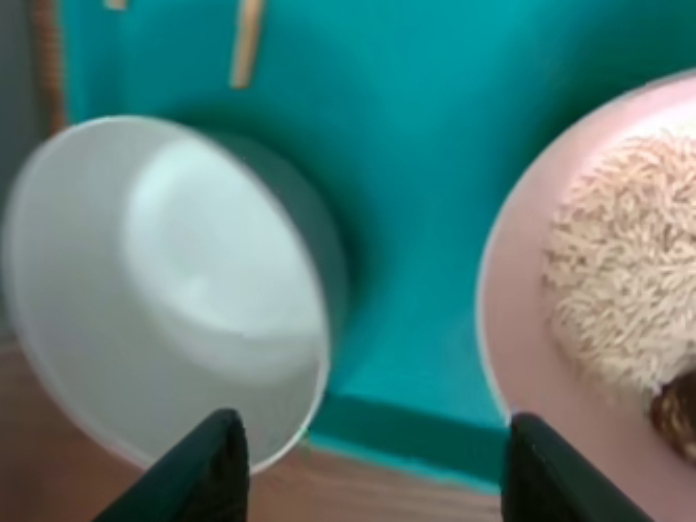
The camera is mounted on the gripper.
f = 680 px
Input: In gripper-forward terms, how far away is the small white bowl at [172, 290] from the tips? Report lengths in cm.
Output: 15.1 cm
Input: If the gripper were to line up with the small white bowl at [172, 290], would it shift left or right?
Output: left
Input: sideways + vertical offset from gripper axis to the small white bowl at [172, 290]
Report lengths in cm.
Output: 7.7 cm left, 7.0 cm down
